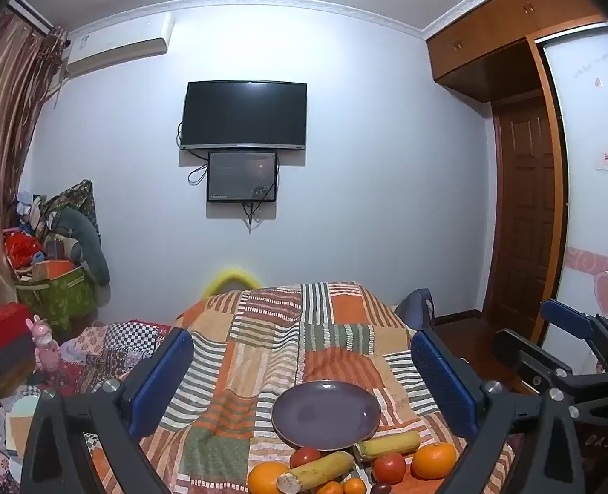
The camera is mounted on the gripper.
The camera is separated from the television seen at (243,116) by 1.34 m.
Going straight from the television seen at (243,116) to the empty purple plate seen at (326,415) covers 1.46 m.
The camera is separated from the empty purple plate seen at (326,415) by 0.40 m.
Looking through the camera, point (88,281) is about 1.21 m away.
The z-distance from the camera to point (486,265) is 1.93 m.
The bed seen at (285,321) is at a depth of 0.75 m.
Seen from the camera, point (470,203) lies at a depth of 1.83 m.
